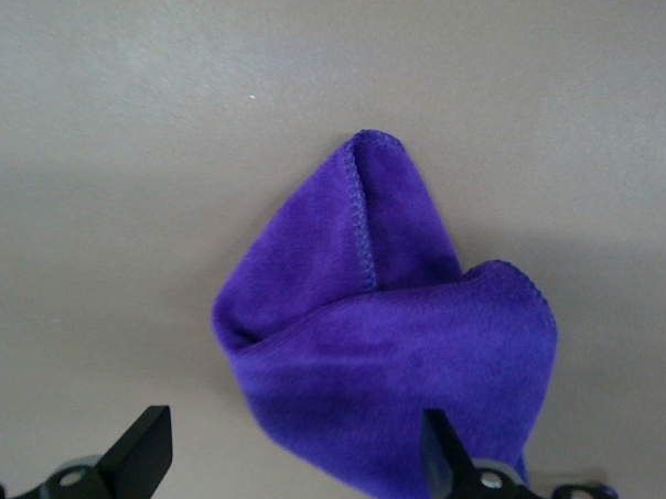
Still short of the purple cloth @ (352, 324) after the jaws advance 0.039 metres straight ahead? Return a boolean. false
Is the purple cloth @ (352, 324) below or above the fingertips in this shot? above
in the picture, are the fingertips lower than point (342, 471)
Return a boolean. false
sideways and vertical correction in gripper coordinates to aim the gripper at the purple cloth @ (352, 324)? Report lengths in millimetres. right 21 millimetres, up 33 millimetres
